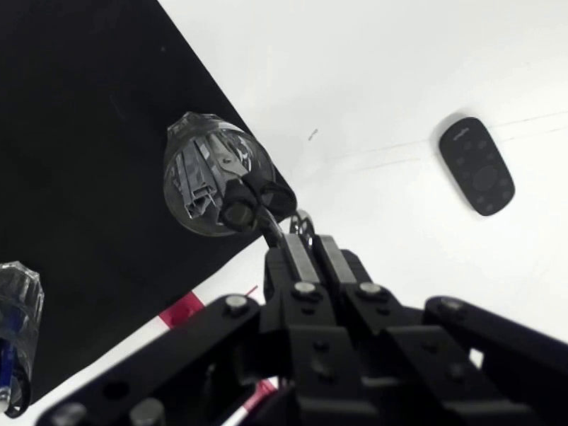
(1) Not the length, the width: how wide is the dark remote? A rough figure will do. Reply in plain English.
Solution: The real-world width of the dark remote is close to 0.05 meters.
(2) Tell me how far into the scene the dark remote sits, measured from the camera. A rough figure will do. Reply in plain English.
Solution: The picture puts the dark remote at a depth of 0.52 meters.
